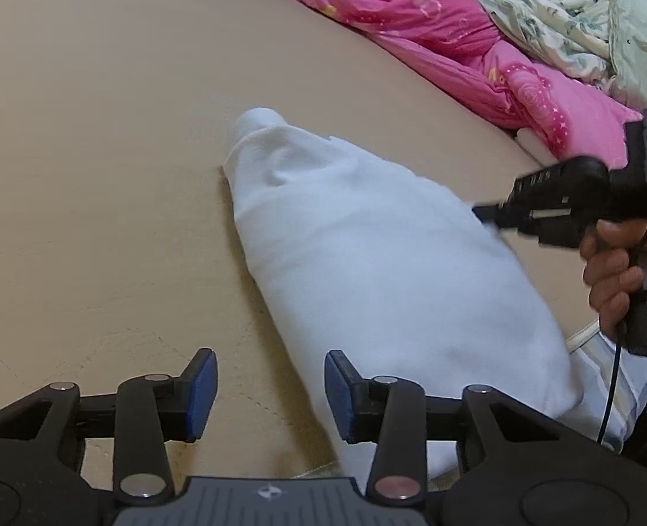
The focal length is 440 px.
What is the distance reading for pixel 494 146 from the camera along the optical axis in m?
0.847

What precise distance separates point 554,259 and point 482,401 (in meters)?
0.545

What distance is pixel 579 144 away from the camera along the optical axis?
85.5cm

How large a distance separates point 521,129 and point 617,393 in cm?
80.6

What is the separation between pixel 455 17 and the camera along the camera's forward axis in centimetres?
102.1

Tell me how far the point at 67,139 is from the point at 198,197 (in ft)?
0.386

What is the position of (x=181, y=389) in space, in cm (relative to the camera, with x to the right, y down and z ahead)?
(-3.4, 3.1, 10.0)

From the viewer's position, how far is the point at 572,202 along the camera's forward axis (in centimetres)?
28.4

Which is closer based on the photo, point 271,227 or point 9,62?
point 271,227

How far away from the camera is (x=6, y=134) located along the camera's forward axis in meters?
0.259

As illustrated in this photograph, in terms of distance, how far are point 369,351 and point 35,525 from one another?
0.533 ft

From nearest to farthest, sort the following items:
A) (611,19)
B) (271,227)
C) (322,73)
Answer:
1. (271,227)
2. (322,73)
3. (611,19)

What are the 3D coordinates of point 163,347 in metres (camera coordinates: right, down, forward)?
(-0.081, 0.044, 0.210)

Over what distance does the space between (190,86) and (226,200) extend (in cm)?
20.0

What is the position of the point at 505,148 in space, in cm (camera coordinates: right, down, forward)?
(41.4, -25.1, 89.7)

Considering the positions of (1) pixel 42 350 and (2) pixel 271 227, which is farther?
(2) pixel 271 227

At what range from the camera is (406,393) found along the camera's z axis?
100mm

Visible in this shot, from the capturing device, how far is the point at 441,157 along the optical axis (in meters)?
0.614

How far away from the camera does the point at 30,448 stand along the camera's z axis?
0.197 feet

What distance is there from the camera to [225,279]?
0.263 metres

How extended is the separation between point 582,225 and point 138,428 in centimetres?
32.4

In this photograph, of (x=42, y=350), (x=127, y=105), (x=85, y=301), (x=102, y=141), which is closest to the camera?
(x=42, y=350)

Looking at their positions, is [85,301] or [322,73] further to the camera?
[322,73]
